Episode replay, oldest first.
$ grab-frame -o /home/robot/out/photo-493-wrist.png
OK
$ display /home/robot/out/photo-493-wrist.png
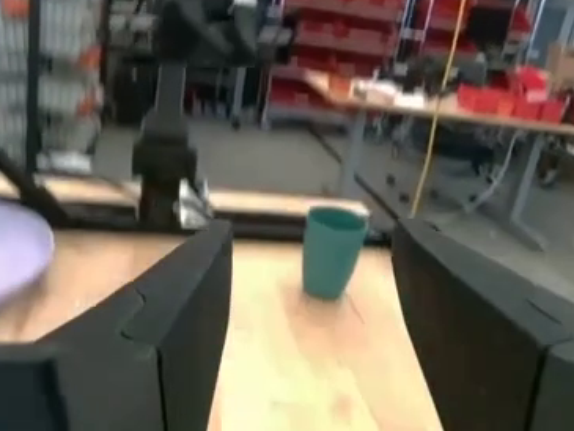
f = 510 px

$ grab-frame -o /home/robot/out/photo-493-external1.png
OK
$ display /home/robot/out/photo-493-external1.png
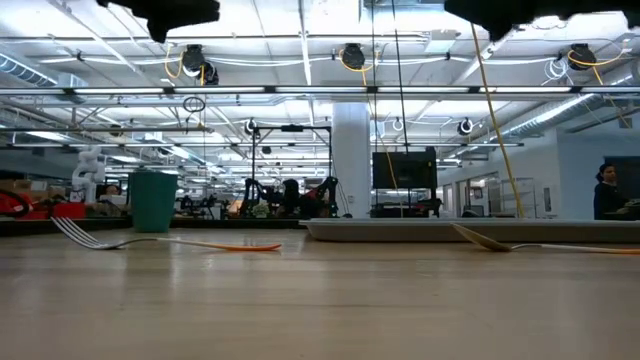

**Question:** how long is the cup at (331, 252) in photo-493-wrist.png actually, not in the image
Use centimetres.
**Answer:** 11.7 cm

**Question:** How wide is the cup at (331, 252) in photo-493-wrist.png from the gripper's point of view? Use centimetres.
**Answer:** 6.7 cm

